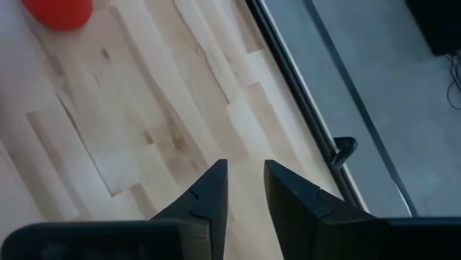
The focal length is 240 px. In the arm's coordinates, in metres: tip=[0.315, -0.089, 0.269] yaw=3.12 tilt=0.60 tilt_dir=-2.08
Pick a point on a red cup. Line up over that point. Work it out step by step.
Red cup: at (63, 14)
Spot straight below the gripper: (182, 167)
Error right in the image ≈ -0.168 m
Error up in the image ≈ 0.195 m
Image right, in the arm's axes = (cos(yaw), sin(yaw)) = (cos(3.12), sin(3.12)) = (-1.000, 0.022)
Image up, in the arm's axes = (-sin(yaw), cos(yaw)) = (-0.022, -1.000)
Move = error right · image right + error up · image up = -0.168 · (-1.000, 0.022) + 0.195 · (-0.022, -1.000) = (0.164, -0.199) m
Goal = tip + move = (0.315, -0.089) + (0.164, -0.199) = (0.479, -0.288) m
Distance to move = √(0.164² + (-0.199)²) = 0.258 m
Lined up to begin with (within 0.02 m)? 0.258 ≥ 0.02, so no
